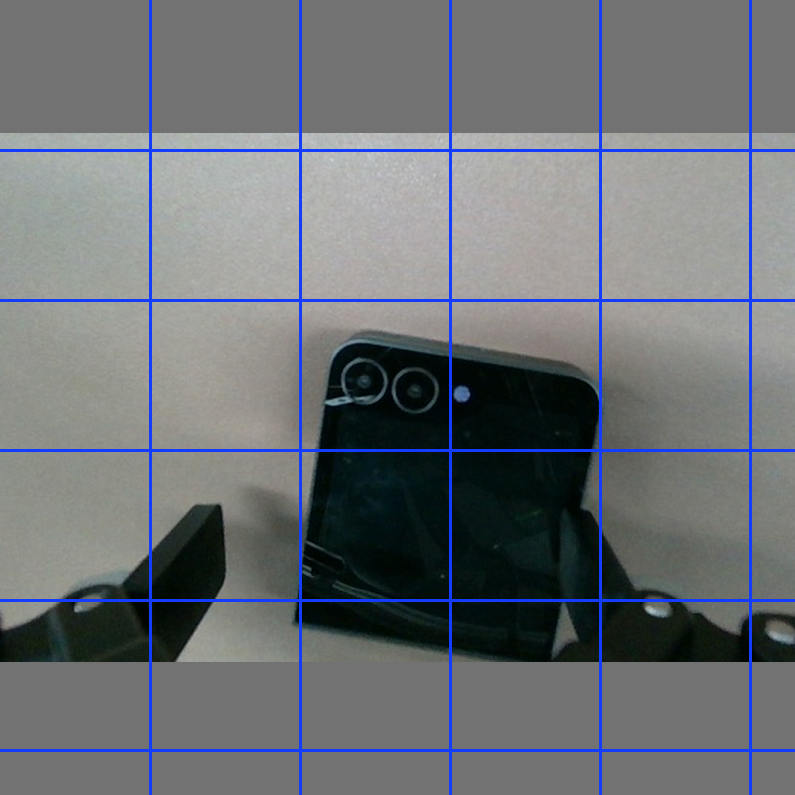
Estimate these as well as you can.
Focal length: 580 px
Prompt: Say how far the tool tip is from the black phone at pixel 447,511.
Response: 0.020 m

